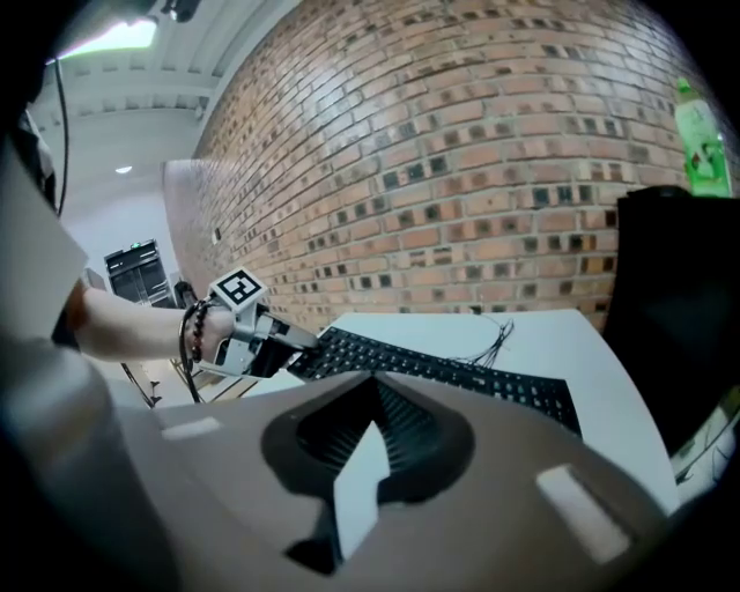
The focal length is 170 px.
Tell me how far into the scene the spot at (454, 297) sits, measured from the camera.
=> 486 millimetres.
Camera-to-spot at (326, 183) range?
=> 538 millimetres.
The spot at (267, 143) is how far from the spot at (454, 297)?
=> 1002 millimetres.
What's the additional depth of the spot at (393, 326) compared with the spot at (398, 178)?
=> 99 millimetres.
The spot at (402, 328) — depth?
=> 509 millimetres.
